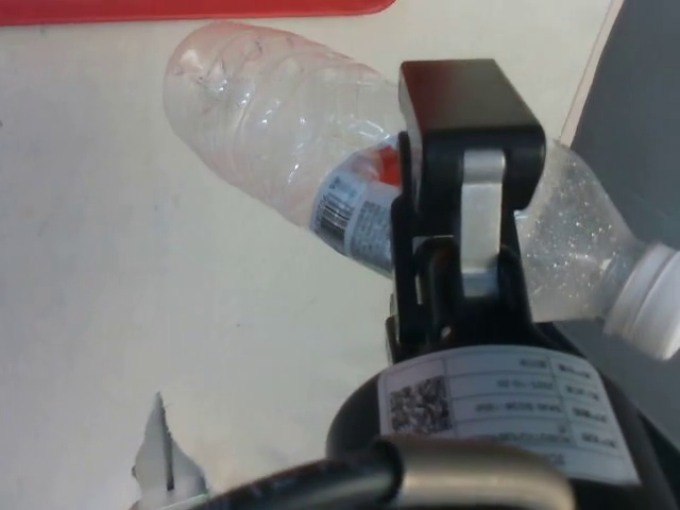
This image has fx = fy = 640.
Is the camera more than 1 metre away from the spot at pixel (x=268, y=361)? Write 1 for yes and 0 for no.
0
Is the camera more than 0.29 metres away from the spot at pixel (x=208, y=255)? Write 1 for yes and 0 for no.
1
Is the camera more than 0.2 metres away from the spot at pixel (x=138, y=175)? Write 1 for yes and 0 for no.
1
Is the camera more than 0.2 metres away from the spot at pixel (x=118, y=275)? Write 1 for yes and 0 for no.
1
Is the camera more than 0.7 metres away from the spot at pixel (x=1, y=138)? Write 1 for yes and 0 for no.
0
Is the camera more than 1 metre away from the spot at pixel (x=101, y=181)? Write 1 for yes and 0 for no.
0
